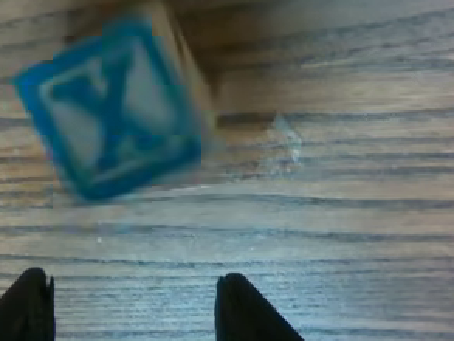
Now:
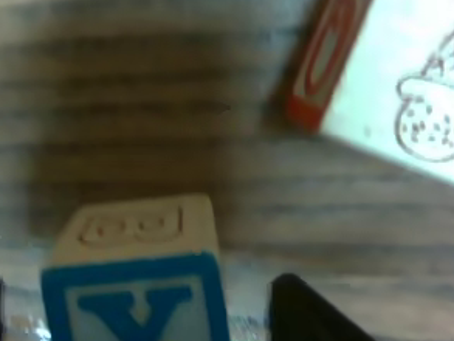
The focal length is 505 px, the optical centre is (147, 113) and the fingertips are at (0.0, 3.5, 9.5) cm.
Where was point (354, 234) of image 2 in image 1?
[308, 22]
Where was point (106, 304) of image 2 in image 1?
[75, 85]
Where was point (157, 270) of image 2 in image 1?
[104, 44]
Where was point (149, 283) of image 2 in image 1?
[101, 57]
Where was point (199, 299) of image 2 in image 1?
[149, 61]
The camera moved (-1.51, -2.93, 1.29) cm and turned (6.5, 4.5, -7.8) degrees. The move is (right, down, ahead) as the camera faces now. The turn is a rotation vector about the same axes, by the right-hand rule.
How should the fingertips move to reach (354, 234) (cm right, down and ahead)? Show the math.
Same point in image 1: (308, 22)
Lens distortion: small
With the camera's turn undone = (308, 22) rotated by (-6.5, -4.5, 7.8) degrees = (270, 101)
Parallax in y = 101 - 234 = -133 px
Pixels from centre = 101 - 113 = -12 px
Depth = (focal length * move down - pixels from centre * move ahead) / parallax = (505 * (-2.93) - (-12) * 1.29) / (-133) = (-1479.65 - (-15.48)) / (-133) = -1464.17 / (-133) = 11.0 cm
Right of the camera = (x - centre x) * depth / focal length = (354 - 147) * 11.0 / 505 = 4.5 cm
Down from the camera = (y - centre y) * depth / focal length = (234 - 113) * 11.0 / 505 = 2.6 cm
From the fingertips = (right, down, depth) - fingertips = (4.5, 2.6, 11.0) - (0.0, 3.5, 9.5) = (4.5, -0.9, 1.5) cm
Would closing now pinch that exact spot? no
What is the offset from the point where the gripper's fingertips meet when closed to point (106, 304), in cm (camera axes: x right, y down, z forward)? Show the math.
Same point in image 1: (75, 85)
Lens distortion: small
With the camera's turn undone = (75, 85) rotated by (-6.5, -4.5, 7.8) degrees = (35, 130)
Parallax in y = 130 - 304 = -174 px
Pixels from centre = 130 - 113 = 17 px
Depth = (focal length * move down - pixels from centre * move ahead) / parallax = (505 * (-2.93) - 17 * 1.29) / (-174) = (-1479.65 - 21.93) / (-174) = -1501.58 / (-174) = 8.6 cm
Right of the camera = (x - centre x) * depth / focal length = (106 - 147) * 8.6 / 505 = -0.7 cm
Down from the camera = (y - centre y) * depth / focal length = (304 - 113) * 8.6 / 505 = 3.3 cm
From the fingertips = (right, down, depth) - fingertips = (-0.7, 3.3, 8.6) - (0.0, 3.5, 9.5) = (-0.7, -0.2, -0.9) cm
Would closing now pinch that exact spot? yes
